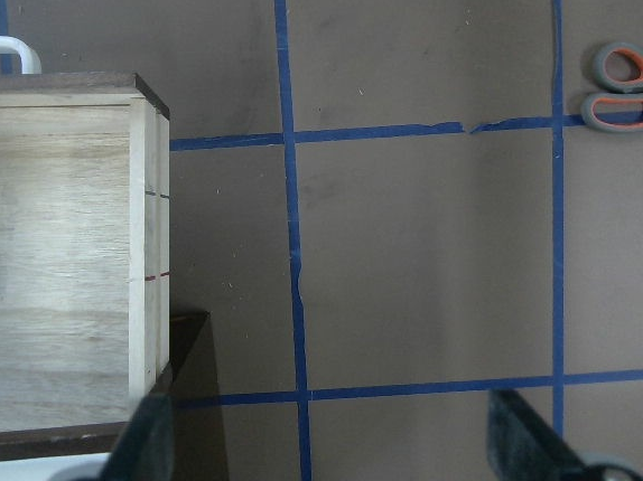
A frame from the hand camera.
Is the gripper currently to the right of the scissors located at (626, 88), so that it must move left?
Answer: no
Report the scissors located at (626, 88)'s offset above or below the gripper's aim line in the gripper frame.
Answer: up by 13.5 centimeters
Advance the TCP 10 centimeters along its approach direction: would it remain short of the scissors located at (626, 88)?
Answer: yes
